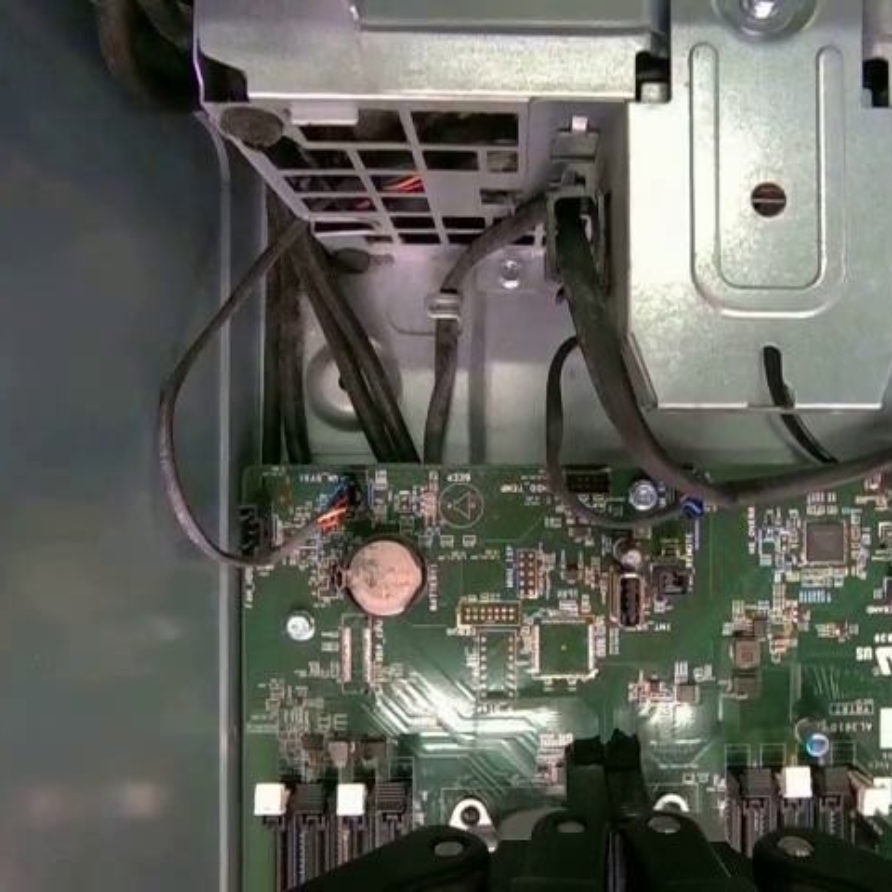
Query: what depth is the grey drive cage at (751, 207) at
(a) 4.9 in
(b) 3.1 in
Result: a
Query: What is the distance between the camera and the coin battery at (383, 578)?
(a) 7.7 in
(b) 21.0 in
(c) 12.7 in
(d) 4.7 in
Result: a
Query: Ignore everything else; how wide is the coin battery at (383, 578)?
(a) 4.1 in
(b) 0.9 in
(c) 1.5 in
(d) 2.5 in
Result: b
